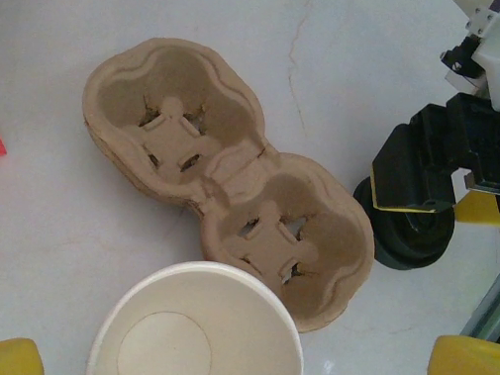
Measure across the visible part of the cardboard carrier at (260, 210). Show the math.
Real size ≈ 21.2 cm
Endpoints: (115, 55), (347, 302)
Size in pixels = sqrt((347 - 115)^2 + (302 - 55)^2) = 339 px
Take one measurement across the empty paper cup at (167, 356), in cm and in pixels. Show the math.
Real size ≈ 8.7 cm
Endpoints: (90, 356), (301, 356)
Size in pixels = 301 - 90 = 211 px
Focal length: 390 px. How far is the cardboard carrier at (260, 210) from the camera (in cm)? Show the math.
Depth = focal length * real size / size in pixels = 390 * 21.2 / 339 = 24.4 cm
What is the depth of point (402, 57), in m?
0.418
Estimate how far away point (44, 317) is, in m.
0.240
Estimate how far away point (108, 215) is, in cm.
27.2
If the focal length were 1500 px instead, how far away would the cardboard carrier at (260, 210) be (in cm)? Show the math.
Depth = focal length * real size / size in pixels = 1500 * 21.2 / 339 = 93.8 cm
